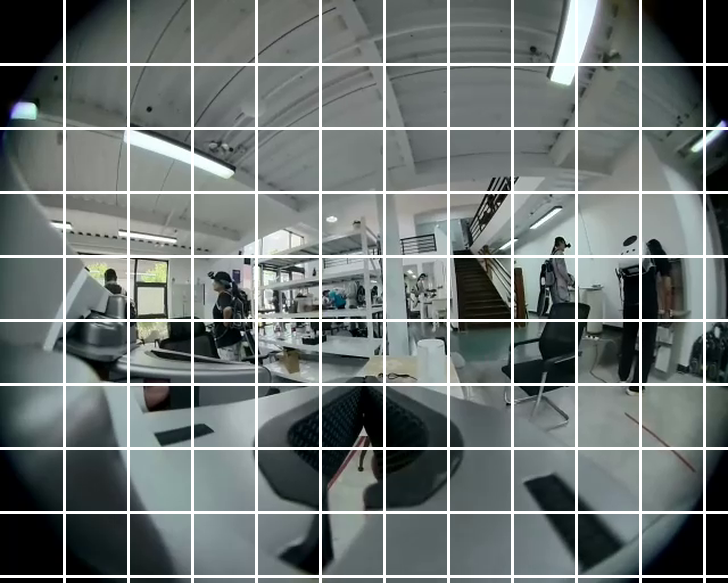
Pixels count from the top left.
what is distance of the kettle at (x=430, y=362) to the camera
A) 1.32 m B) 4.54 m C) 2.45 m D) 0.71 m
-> D
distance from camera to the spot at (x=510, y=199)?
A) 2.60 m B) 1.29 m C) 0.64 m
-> A
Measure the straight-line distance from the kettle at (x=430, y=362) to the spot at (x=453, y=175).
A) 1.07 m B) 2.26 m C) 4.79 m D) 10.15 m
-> B
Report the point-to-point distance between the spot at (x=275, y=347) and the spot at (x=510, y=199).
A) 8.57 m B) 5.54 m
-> B
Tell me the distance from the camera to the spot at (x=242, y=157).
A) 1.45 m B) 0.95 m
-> A
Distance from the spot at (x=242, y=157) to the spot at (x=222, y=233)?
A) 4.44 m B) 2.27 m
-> B
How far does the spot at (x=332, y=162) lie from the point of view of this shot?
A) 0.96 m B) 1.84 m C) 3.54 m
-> B
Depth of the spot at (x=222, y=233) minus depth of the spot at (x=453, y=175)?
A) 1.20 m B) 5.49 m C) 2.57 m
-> A
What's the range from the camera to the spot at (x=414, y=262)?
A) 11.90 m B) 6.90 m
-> B
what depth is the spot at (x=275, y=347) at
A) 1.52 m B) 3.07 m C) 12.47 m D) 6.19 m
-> B
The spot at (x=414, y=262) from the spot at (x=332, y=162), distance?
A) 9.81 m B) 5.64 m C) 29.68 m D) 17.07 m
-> B
